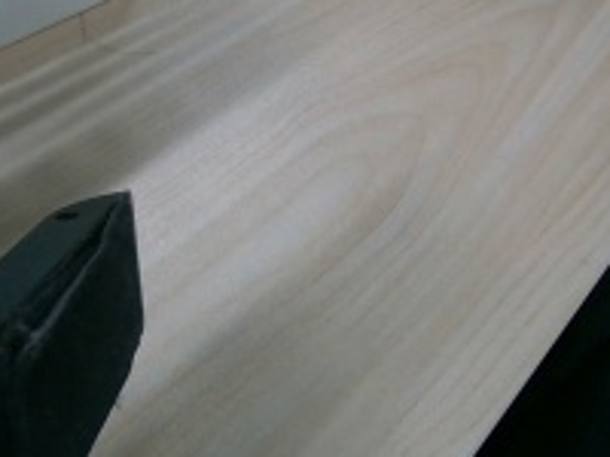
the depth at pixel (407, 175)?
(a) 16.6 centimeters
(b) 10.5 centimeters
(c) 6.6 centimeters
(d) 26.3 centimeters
(a)
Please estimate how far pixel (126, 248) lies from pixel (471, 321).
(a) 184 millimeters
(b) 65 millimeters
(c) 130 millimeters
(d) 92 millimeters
(d)
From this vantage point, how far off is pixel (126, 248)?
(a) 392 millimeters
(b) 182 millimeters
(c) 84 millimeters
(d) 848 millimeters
(c)
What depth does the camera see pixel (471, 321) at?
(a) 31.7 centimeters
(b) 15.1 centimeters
(b)
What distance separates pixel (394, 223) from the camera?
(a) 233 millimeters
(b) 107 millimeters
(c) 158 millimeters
(c)
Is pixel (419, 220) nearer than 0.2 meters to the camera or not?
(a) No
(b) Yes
(b)
